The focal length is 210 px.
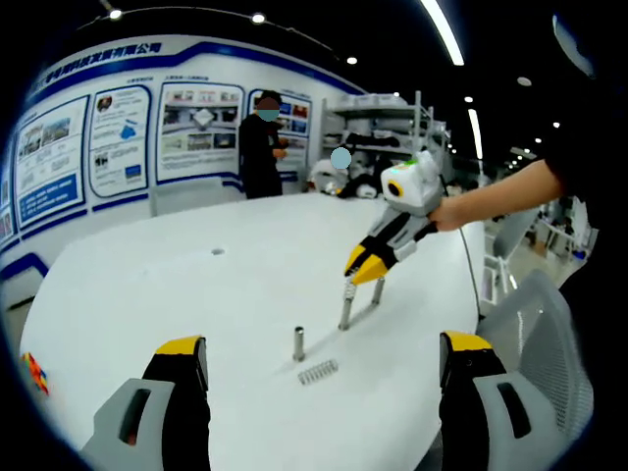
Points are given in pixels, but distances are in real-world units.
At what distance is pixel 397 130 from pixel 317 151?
1271 mm

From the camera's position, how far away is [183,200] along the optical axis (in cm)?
89.9

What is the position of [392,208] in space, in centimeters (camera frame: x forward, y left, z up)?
(30.8, -11.5, 5.0)

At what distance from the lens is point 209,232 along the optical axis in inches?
25.47

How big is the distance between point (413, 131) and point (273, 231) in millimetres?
2398

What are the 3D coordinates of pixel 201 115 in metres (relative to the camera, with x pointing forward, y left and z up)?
(1.589, 1.193, 1.274)

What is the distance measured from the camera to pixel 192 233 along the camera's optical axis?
2.056 feet

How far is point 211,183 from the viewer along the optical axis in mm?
994

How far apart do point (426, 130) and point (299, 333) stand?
10.269 ft

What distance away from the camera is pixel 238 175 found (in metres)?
2.18

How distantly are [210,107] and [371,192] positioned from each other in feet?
6.00

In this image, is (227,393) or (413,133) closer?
(227,393)

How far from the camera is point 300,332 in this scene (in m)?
0.23

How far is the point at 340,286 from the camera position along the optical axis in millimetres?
424

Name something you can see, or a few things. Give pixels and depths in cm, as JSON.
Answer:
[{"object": "bare pin", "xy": [299, 342], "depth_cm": 23.3}, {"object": "loose spring", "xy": [318, 373], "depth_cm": 22.8}]

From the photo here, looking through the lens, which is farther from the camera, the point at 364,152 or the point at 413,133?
the point at 364,152

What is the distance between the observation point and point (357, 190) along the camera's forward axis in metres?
1.42

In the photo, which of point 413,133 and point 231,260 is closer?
point 231,260
